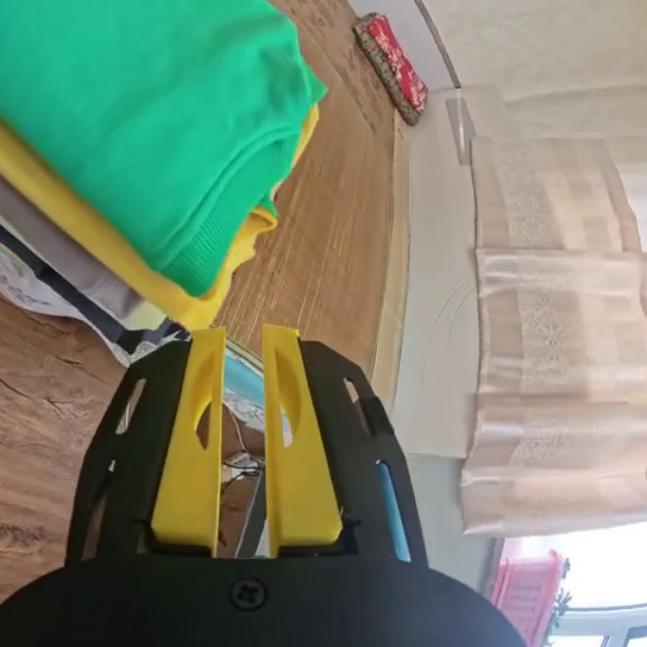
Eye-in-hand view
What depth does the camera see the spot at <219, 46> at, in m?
about 0.132m
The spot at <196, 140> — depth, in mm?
about 121mm
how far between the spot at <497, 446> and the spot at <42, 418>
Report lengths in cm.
about 106.4cm
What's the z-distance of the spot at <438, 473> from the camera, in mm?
about 826mm
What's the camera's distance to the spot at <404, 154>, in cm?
about 136.9cm
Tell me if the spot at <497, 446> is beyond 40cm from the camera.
yes
